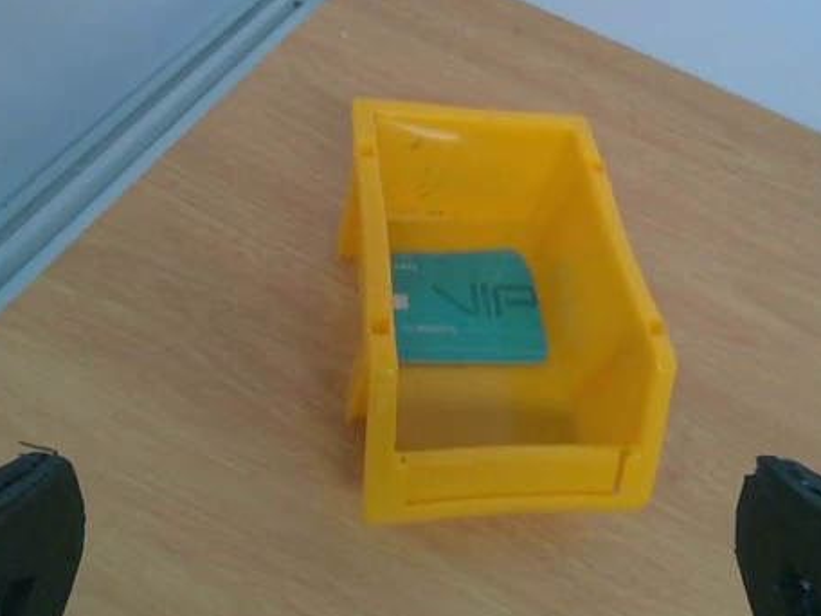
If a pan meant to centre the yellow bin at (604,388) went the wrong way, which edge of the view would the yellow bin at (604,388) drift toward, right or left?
right
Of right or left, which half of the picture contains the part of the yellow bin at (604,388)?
right
